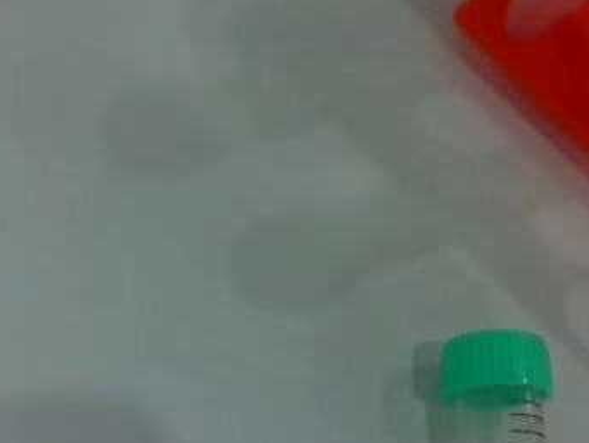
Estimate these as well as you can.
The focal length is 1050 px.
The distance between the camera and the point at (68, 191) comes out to twenty centimetres.
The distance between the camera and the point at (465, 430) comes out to twenty centimetres.
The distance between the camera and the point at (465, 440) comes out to twenty centimetres.
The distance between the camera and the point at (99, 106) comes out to twenty-one centimetres.
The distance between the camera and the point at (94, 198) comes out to twenty centimetres.
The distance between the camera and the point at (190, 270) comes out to twenty centimetres.
